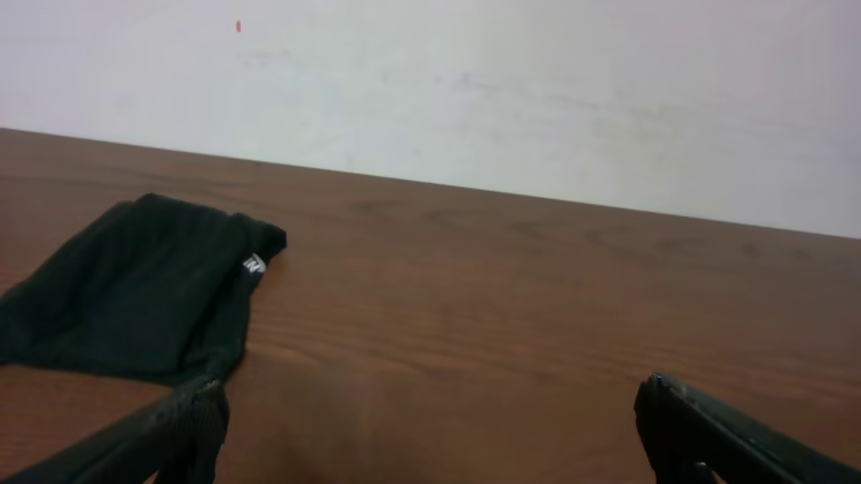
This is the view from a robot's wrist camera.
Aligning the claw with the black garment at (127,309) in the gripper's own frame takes 0.213 m left and 0.101 m down.
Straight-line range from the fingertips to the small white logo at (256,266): 0.322 m.
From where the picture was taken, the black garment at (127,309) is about 0.300 m away.
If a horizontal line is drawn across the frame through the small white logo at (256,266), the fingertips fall below it.
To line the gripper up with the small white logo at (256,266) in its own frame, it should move 0.155 m left and 0.113 m down.
